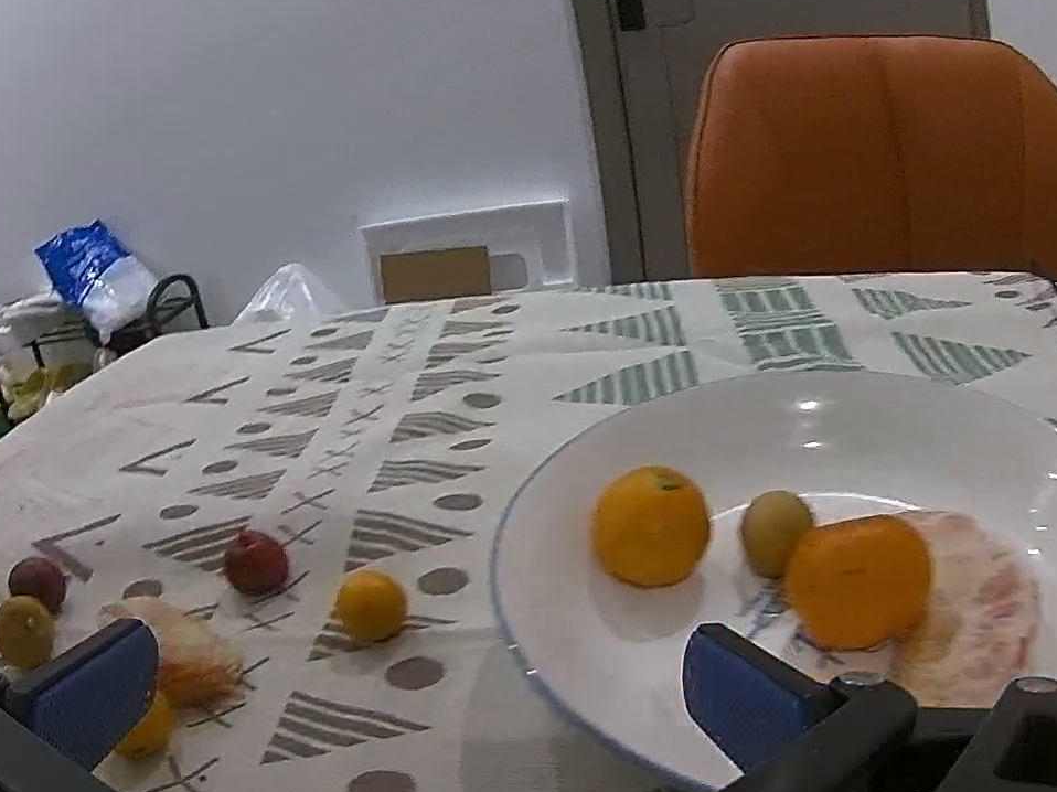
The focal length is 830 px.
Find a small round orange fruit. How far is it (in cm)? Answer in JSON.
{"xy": [862, 576], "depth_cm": 20.2}
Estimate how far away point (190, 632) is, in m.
0.278
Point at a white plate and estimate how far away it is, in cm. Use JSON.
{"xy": [862, 441], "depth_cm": 27.9}
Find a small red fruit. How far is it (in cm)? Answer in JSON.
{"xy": [255, 560], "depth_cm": 31.1}
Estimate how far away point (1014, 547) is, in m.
0.219
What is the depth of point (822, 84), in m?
0.685
